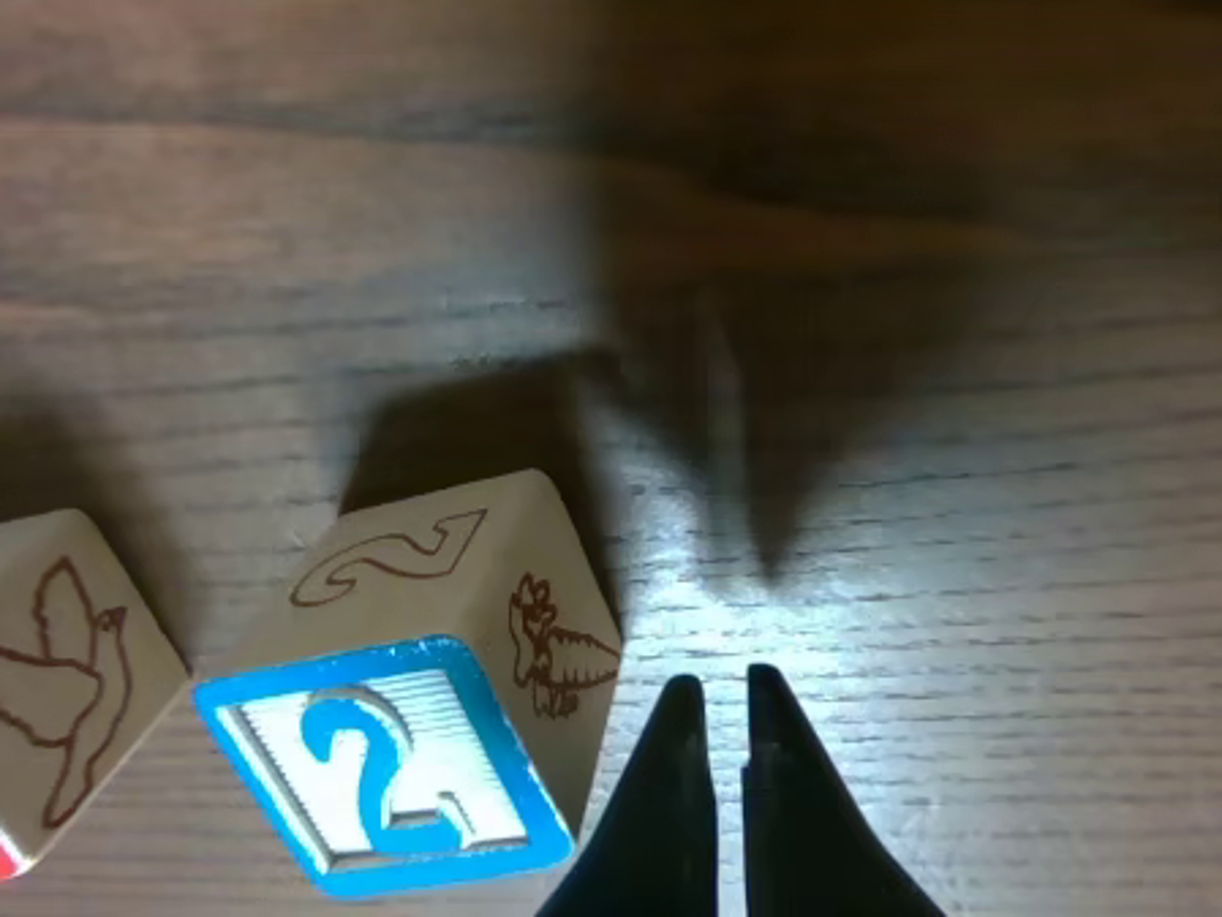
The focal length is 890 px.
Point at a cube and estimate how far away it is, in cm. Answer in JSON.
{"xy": [401, 703], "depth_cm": 8.0}
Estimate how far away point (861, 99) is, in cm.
8.4
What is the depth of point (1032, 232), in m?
0.09
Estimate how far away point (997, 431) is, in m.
0.10
